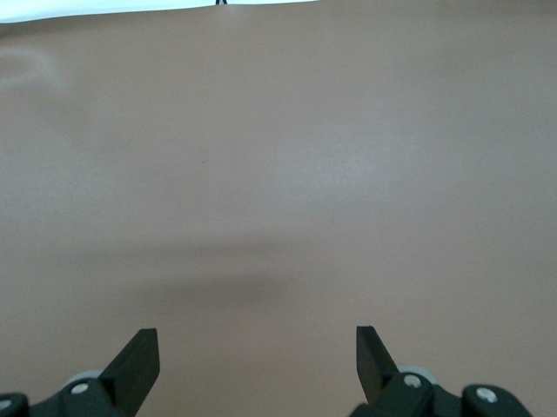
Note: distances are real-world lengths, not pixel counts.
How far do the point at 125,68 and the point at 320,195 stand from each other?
0.441 m

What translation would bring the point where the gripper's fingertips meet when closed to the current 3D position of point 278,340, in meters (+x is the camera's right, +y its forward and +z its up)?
(0.006, 0.469, -0.186)

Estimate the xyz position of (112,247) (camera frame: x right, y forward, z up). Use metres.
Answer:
(-0.321, 0.641, -0.072)

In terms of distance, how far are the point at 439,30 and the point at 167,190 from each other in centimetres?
58.4

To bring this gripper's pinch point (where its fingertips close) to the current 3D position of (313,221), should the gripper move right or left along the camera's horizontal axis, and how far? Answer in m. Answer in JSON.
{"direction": "right", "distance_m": 0.072}

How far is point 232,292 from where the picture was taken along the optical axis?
0.634 metres

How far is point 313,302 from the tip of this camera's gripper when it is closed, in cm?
48.5

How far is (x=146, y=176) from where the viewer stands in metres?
0.636

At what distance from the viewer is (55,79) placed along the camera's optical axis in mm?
638

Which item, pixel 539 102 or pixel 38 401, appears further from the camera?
pixel 38 401

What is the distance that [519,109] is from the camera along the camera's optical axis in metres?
0.608

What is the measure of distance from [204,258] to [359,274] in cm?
29.0

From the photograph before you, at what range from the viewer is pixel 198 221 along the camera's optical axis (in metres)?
0.634

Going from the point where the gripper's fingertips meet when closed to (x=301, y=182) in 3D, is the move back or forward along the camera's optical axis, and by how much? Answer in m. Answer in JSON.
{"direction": "forward", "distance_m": 0.462}

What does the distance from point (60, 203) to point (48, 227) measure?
2.04 inches

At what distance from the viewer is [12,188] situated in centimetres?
64.6

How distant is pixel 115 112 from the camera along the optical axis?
0.636 metres

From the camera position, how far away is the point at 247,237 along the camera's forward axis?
2.071 feet

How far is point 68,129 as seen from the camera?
640mm

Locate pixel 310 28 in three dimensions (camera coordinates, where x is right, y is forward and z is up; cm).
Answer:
(5.5, 62.0, 33.7)

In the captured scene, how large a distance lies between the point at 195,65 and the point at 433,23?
44.7cm

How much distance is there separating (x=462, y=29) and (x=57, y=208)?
2.727 feet

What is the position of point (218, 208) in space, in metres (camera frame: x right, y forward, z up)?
(-0.117, 0.632, 0.003)
